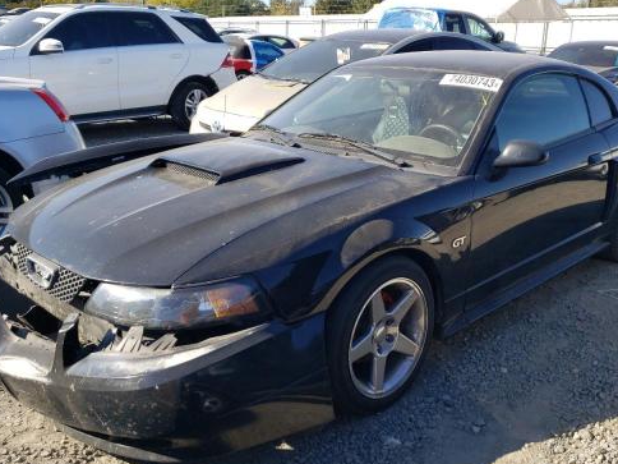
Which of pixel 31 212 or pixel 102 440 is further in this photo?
pixel 31 212

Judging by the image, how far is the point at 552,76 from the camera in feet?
12.7

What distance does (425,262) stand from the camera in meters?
2.90

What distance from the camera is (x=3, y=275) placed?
113 inches

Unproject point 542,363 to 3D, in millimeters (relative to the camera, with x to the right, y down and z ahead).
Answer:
(1265, 714, 3312)

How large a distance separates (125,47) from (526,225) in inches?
283

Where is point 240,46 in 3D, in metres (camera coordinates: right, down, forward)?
(-1.56, -4.25, 14.34)

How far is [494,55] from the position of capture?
3.96m

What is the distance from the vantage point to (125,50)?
892 cm

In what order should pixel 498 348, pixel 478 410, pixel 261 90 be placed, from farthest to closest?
pixel 261 90, pixel 498 348, pixel 478 410

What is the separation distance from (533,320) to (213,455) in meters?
2.33

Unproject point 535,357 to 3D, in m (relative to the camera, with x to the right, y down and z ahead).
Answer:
(1.25, 0.69, 3.37)

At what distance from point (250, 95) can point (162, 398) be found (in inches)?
200

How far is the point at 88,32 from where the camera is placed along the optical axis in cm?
866

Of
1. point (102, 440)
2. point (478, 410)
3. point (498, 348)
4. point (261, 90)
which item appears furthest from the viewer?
point (261, 90)

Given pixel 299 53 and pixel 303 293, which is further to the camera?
pixel 299 53

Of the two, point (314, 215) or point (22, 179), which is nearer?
point (314, 215)

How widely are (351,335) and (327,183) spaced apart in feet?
2.45

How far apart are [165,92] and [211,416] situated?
795 centimetres

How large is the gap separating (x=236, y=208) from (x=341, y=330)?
68 centimetres

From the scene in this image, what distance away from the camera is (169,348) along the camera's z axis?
2.22 m

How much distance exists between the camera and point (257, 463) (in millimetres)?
2534

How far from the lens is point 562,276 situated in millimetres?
4466
